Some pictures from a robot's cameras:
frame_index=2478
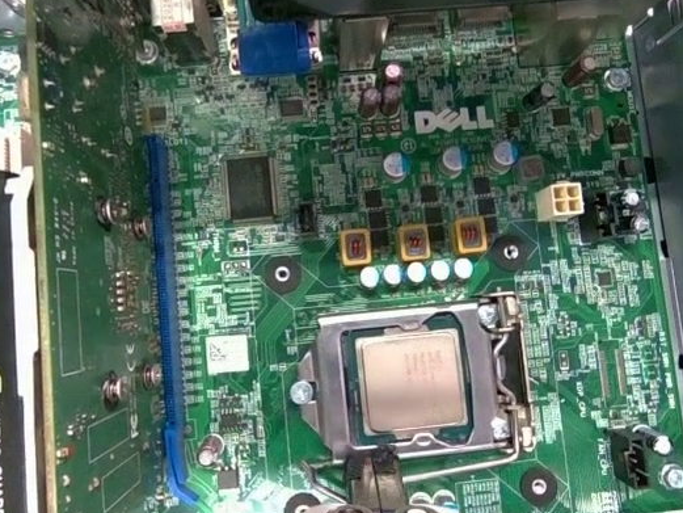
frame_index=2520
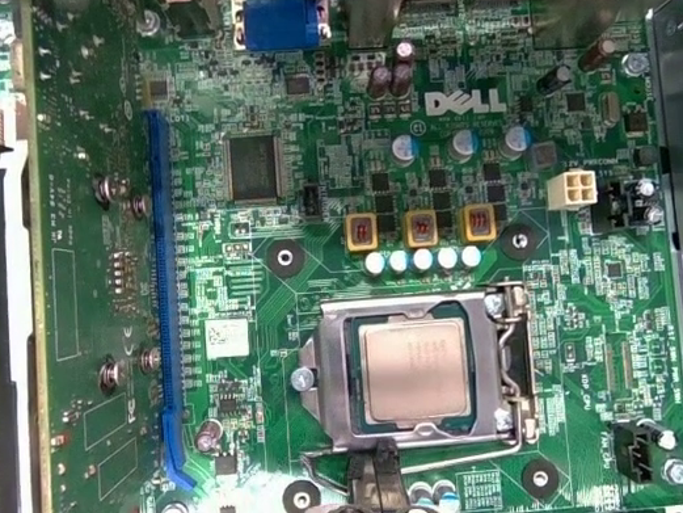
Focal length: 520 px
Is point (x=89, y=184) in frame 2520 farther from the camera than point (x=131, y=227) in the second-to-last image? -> No.
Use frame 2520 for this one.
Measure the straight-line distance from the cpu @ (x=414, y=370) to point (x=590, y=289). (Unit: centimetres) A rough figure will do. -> About 6 centimetres.
